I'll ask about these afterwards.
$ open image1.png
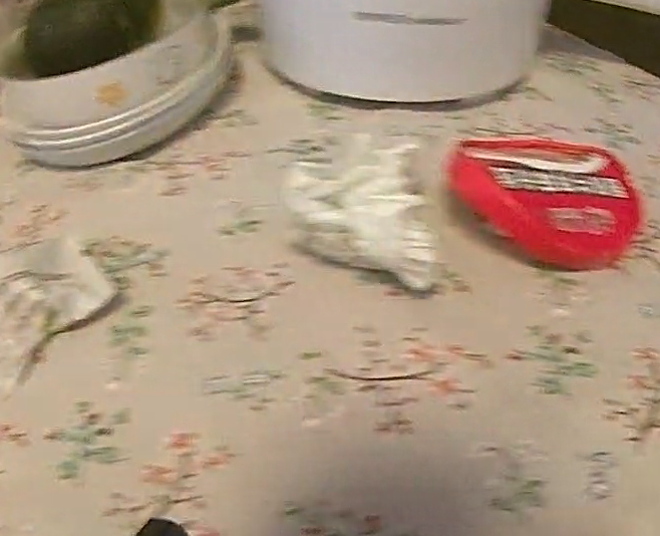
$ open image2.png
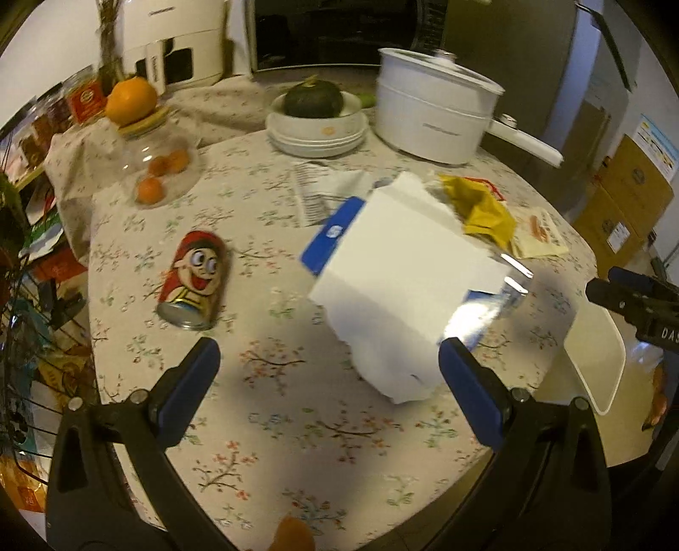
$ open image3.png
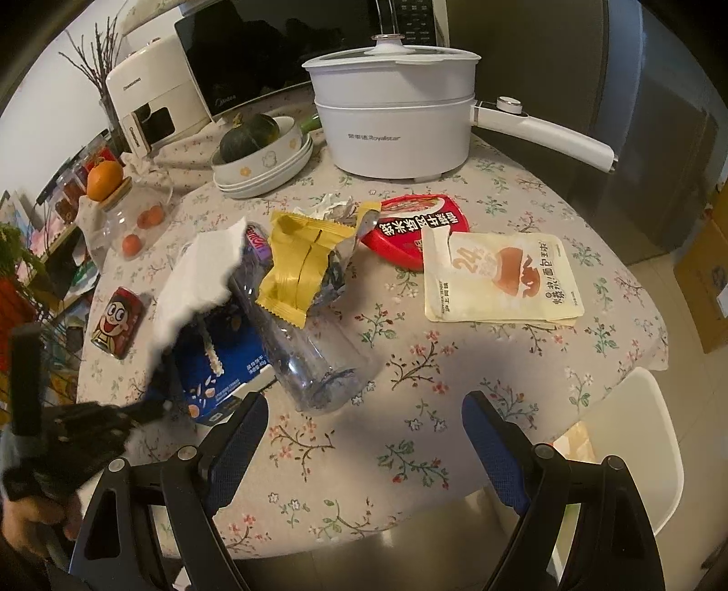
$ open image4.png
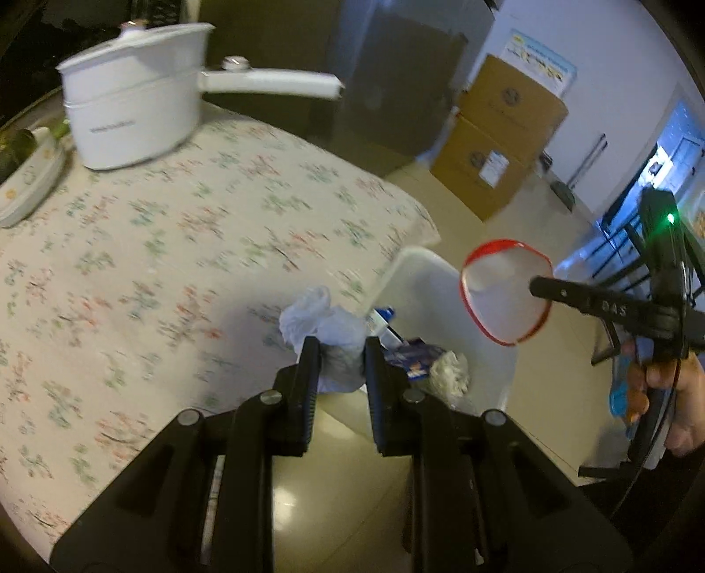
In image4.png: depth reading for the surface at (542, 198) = 145.9 cm.
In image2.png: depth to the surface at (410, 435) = 17.3 cm.
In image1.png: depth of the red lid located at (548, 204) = 29.6 cm.
